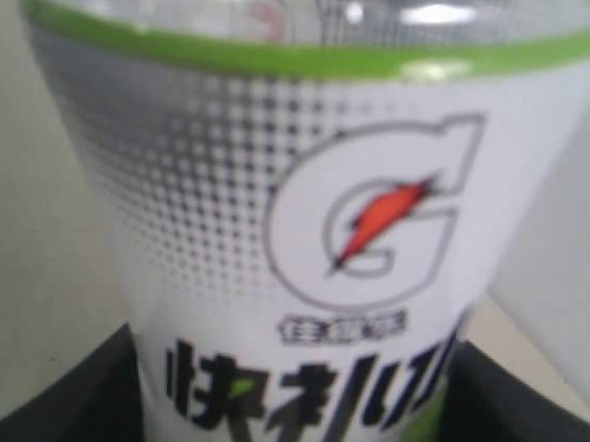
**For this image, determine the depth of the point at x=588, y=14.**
Roughly 0.233 m from the viewpoint.

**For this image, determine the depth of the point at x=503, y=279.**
Roughly 0.325 m from the viewpoint.

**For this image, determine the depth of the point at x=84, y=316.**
Roughly 0.178 m from the viewpoint.

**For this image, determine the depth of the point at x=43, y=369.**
Roughly 0.159 m from the viewpoint.

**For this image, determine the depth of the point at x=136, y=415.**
Roughly 0.100 m from the viewpoint.

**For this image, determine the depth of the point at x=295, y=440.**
Roughly 0.075 m from the viewpoint.

